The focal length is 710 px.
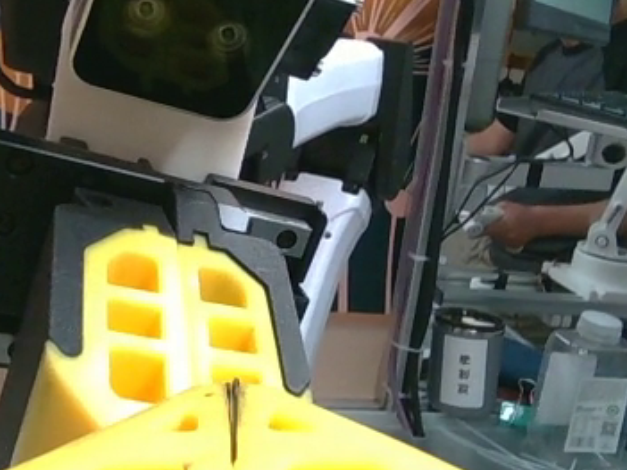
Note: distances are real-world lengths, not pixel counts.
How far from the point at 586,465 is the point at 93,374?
793 millimetres

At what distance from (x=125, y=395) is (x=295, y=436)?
0.172 ft

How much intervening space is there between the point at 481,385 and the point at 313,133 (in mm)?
528

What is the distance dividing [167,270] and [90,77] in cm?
4.7

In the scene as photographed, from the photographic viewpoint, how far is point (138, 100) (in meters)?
0.157

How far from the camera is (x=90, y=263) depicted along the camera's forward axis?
12.9 cm

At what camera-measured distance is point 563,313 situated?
4.262 ft

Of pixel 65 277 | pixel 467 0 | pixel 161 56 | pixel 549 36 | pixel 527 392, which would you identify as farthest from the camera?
pixel 527 392

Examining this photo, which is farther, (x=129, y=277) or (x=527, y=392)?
(x=527, y=392)

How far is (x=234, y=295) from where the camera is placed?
14.7 cm

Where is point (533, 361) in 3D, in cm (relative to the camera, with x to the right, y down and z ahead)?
(26.1, 15.0, 91.3)

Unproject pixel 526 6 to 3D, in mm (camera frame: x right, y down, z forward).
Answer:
(174, -189, 592)

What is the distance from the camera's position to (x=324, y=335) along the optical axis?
2.778ft

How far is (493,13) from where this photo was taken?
0.738 metres

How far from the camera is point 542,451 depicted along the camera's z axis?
0.814 meters

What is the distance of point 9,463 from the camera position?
0.118 m

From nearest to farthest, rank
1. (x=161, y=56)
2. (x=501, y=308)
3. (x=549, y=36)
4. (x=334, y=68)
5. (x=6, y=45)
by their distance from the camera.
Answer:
(x=161, y=56), (x=6, y=45), (x=334, y=68), (x=549, y=36), (x=501, y=308)

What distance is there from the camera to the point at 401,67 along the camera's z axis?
0.499m

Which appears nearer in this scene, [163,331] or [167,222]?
[163,331]

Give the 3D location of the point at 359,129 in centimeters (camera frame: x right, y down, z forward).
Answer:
(3.2, -7.5, 50.7)

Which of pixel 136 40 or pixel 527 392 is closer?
pixel 136 40

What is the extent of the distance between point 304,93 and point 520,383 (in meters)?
0.616

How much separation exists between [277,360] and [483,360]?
0.750m
